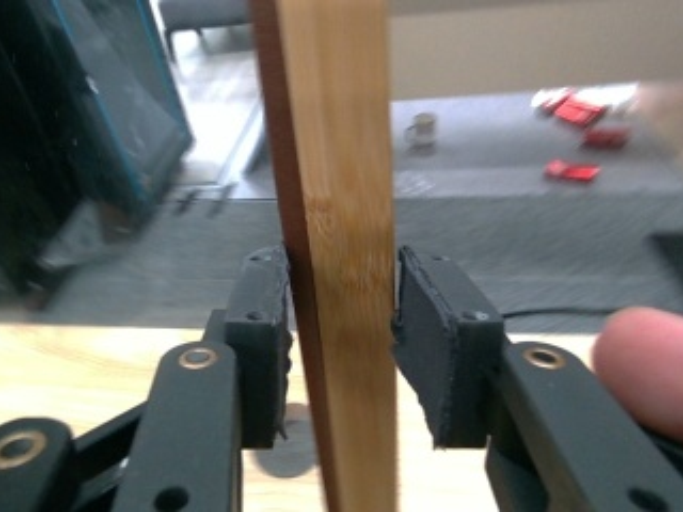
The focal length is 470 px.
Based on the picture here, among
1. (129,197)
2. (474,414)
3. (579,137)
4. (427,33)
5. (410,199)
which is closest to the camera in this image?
(474,414)

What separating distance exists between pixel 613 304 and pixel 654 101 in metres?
1.017

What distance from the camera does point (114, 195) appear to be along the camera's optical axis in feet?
4.730

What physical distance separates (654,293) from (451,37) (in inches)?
33.48

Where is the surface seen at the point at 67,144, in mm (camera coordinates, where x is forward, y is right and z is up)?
(1267, -785, 322)

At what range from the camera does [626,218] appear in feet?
4.700

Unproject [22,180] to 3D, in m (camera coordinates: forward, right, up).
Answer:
(1.270, -0.924, 0.220)

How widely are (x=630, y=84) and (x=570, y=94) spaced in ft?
2.034

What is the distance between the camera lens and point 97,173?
4.495 feet

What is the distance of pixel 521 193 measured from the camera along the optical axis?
5.189 ft

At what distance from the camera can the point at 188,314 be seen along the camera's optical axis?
52.35 inches

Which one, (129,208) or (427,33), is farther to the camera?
(129,208)

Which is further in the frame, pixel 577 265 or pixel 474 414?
pixel 577 265

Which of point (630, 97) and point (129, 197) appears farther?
point (630, 97)

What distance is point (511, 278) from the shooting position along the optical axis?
1305 mm

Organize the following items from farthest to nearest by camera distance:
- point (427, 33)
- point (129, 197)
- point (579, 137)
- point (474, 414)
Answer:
point (579, 137)
point (129, 197)
point (427, 33)
point (474, 414)

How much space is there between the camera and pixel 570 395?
0.212 feet

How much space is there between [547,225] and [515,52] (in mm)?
509

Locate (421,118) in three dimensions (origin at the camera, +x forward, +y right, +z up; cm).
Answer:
(187.7, 31.6, 54.9)

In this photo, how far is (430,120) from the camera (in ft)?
6.137

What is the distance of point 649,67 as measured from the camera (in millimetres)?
1328

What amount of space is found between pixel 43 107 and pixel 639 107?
207.8 centimetres

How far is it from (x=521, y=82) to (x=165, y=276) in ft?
4.034
